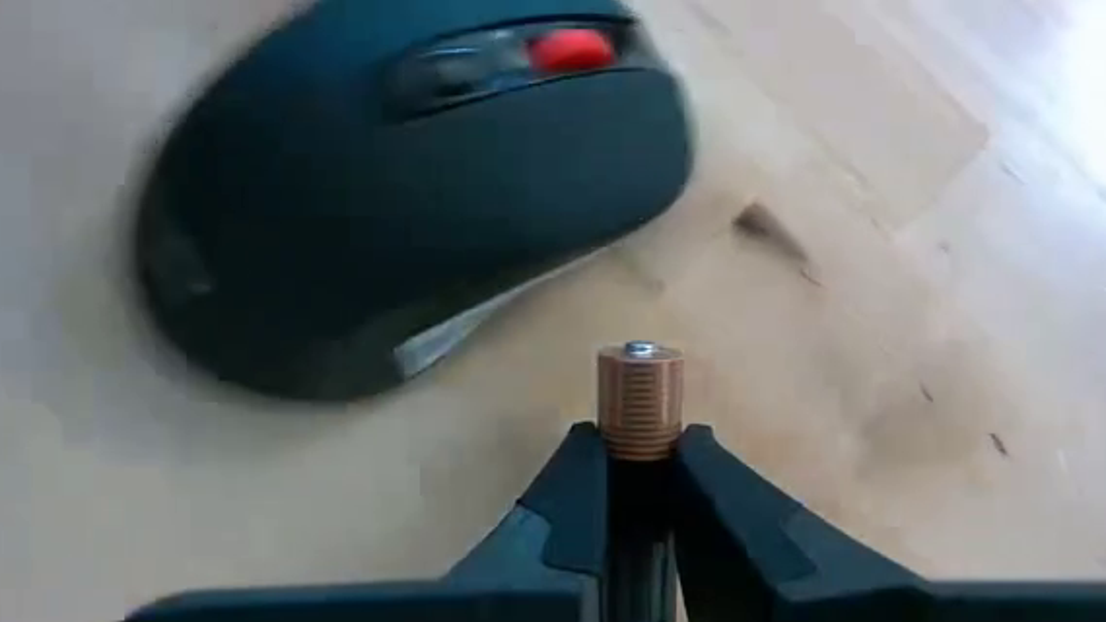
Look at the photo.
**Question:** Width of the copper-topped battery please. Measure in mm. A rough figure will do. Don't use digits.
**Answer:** thirteen millimetres

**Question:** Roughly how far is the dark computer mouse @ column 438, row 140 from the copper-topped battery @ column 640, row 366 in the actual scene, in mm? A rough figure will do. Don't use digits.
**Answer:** forty-five millimetres

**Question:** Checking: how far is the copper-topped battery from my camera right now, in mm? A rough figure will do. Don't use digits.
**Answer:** ninety-five millimetres

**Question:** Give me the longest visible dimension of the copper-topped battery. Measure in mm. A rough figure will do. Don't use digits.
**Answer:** nineteen millimetres

